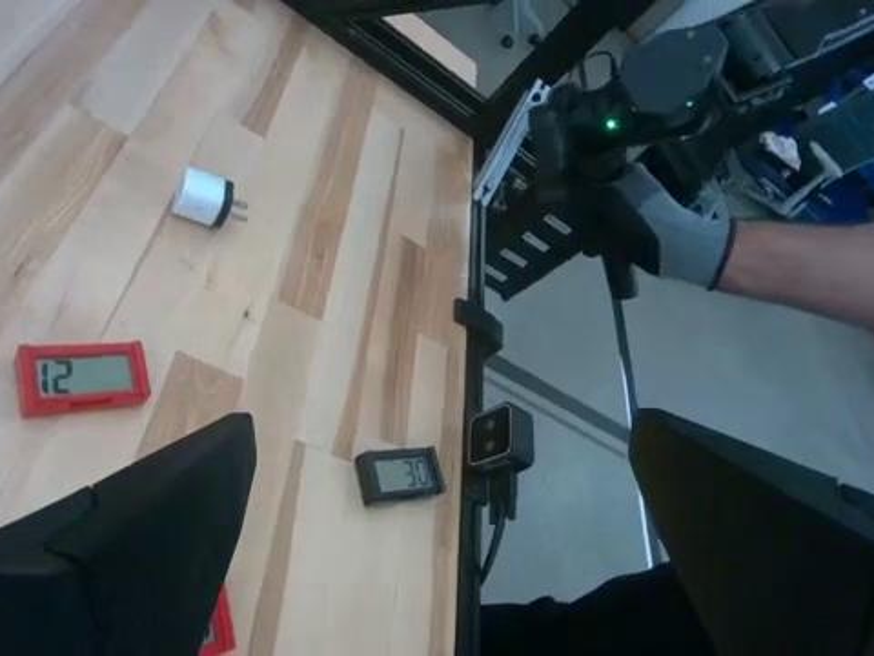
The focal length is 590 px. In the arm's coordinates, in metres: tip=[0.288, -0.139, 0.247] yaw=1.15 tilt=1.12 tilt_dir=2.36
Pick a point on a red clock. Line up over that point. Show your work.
Red clock: pixel (75, 376)
Going straight down, the gripper lands at: (99, 647)
Error right in the picture ≈ -0.052 m
Error up in the picture ≈ 0.124 m
Picture right, in the arm's axes = (cos(yaw), sin(yaw)) = (cos(1.15), sin(1.15)) = (0.408, 0.913)
Picture up, in the arm's axes = (-sin(yaw), cos(yaw)) = (-0.913, 0.408)
Move = error right * picture right + error up * picture up = -0.052 * (0.408, 0.913) + 0.124 * (-0.913, 0.408) = (-0.134, 0.003) m
Target = tip + move = (0.288, -0.139) + (-0.134, 0.003) = (0.154, -0.136) m
Length of the move = sqrt((-0.134)^2 + 0.003^2) = 0.134 m
Already lined up (within 0.02 m)? 0.134 >= 0.02, so no
